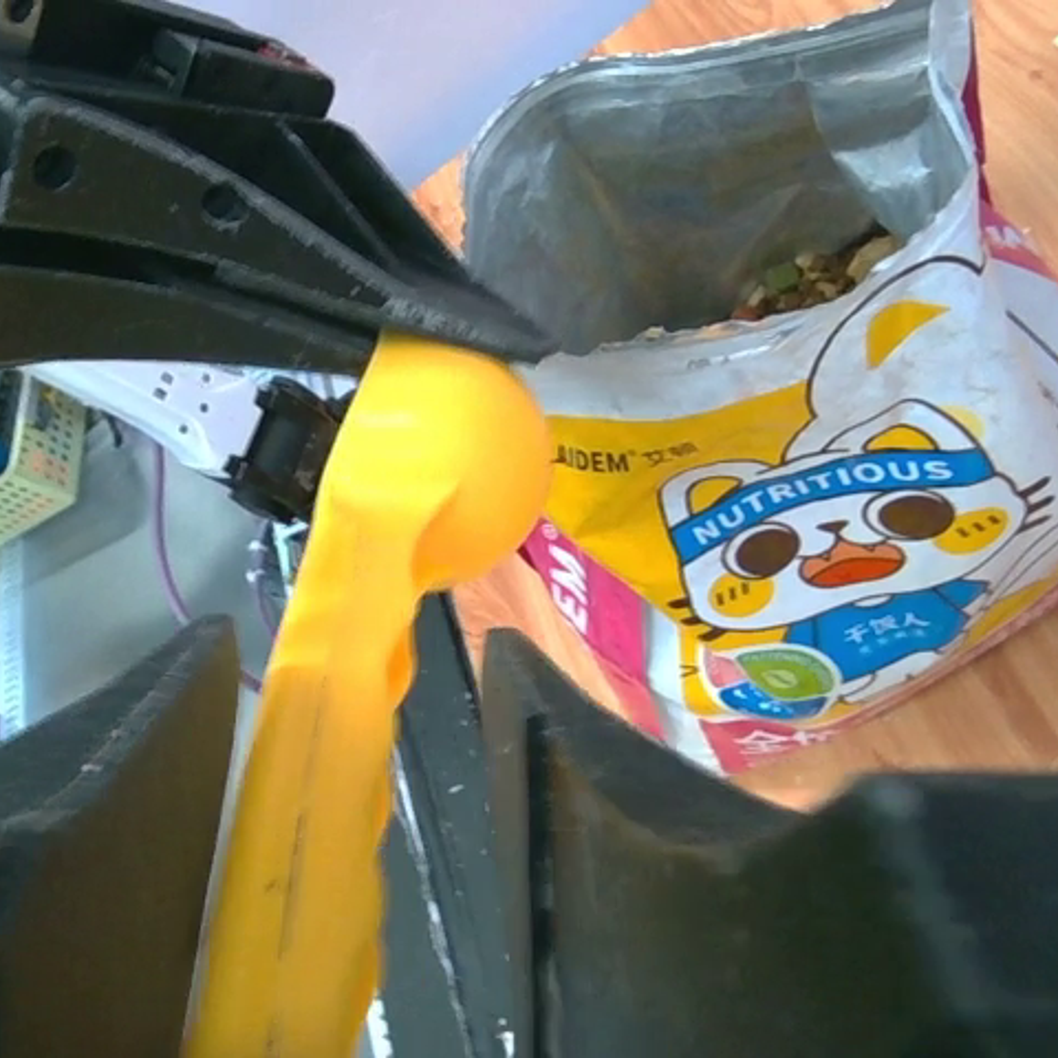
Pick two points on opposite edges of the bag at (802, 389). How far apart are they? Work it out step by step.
Physical size ≈ 26.4 cm
Edge pixels: (631, 57), (947, 671)
Size in the image = √((947 - 631)² + (671 - 57)²) = 691 px
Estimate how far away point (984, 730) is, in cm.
44.0
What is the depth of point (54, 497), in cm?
96.6
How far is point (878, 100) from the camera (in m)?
0.309
